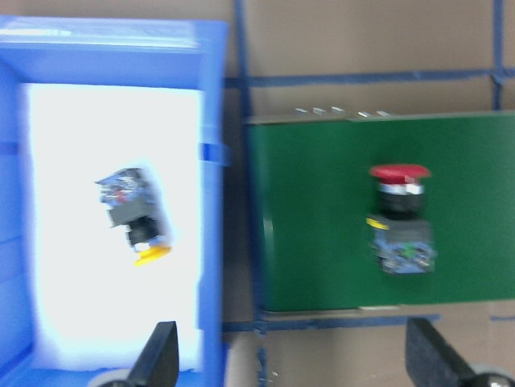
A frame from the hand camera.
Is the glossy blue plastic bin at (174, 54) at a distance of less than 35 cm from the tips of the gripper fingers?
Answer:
Yes.
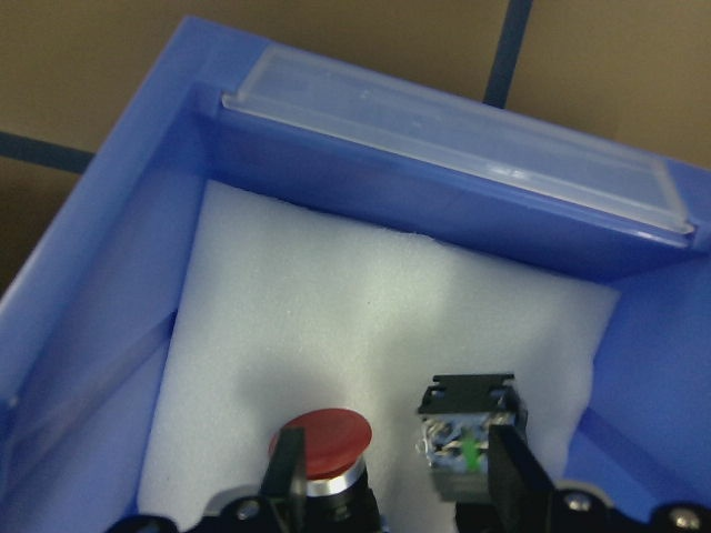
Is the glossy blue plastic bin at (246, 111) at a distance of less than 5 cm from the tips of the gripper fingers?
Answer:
No.
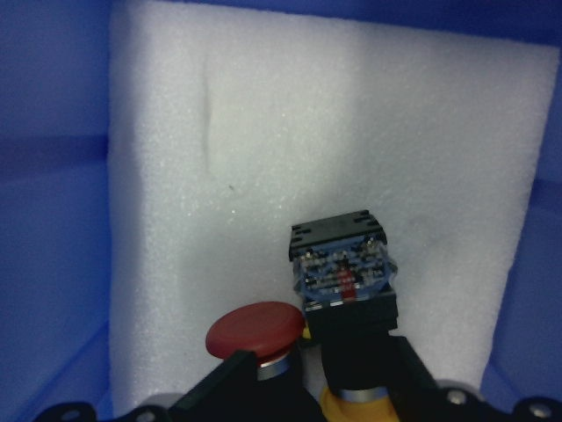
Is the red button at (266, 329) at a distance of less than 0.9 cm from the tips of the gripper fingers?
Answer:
No.
